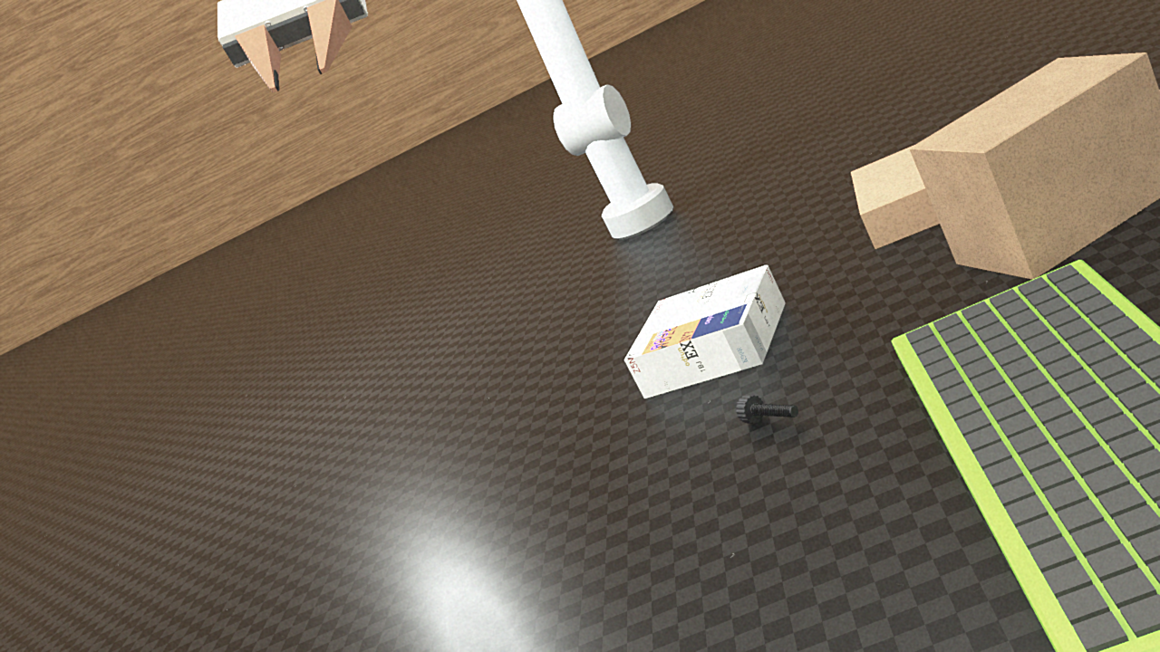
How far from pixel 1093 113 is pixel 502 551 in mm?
494

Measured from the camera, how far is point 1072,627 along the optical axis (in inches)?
18.65

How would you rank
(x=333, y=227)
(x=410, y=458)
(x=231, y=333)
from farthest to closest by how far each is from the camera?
1. (x=333, y=227)
2. (x=231, y=333)
3. (x=410, y=458)

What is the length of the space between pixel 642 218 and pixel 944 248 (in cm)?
49.8

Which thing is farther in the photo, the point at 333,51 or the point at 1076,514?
the point at 333,51

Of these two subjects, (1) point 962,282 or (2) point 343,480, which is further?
(2) point 343,480

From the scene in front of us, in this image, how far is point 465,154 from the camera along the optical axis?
2689 millimetres

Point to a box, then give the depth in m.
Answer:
(707, 333), 0.882 m

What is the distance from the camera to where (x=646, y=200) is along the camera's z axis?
4.450 ft

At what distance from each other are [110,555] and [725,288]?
0.721 metres

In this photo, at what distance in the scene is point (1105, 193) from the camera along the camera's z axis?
79.7cm

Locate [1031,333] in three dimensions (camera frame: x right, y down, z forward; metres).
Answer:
(0.266, 0.005, 0.694)

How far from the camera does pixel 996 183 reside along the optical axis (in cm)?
77.0

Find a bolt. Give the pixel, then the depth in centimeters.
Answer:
[758,409], 78.9 centimeters

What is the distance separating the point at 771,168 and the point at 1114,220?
0.577 meters

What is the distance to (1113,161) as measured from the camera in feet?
2.608

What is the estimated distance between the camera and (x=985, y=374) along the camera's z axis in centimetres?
67.7

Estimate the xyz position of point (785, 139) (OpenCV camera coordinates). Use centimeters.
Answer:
(25.1, -22.8, 143.9)

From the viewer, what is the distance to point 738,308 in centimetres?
89.7
